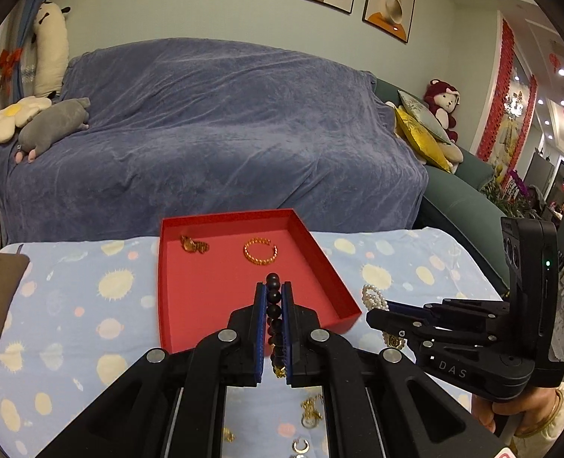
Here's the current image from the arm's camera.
| est. distance the spot at [347, 261] to the spot at [210, 331] (mm) | 275 |
| 3D distance between the spot at [148, 58] and the spot at [156, 61] (mm) | 73 |
| the spot at [425, 268] depth value (mm) | 449 |
| the spot at [347, 261] camera distance (mm) | 423 |
| closer to viewer the spot at [195, 246] vs the spot at [356, 206] | spot at [195, 246] |
